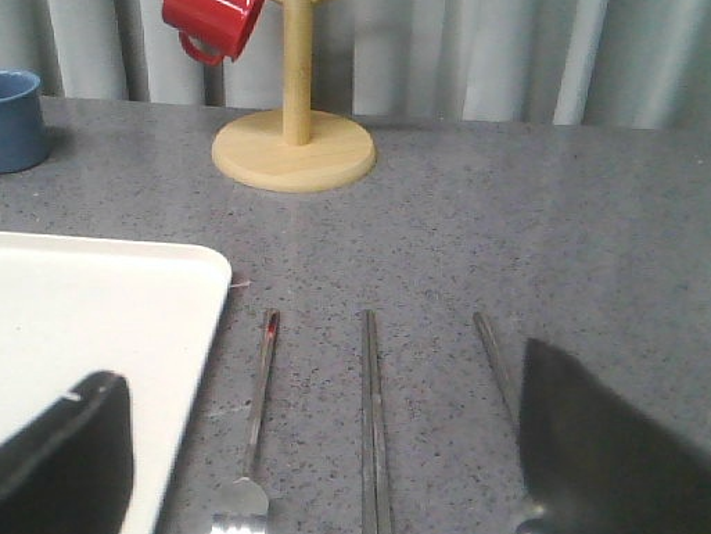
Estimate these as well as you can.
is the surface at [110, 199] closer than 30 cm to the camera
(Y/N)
N.
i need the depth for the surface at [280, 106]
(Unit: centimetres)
Approx. 70.4 cm.
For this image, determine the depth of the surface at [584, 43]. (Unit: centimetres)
Approx. 65.5 cm.
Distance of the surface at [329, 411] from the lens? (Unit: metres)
Approx. 0.374 m.
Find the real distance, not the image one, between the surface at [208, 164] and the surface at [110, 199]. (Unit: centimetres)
Approx. 9.5 cm.
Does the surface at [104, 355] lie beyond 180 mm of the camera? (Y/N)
Y.
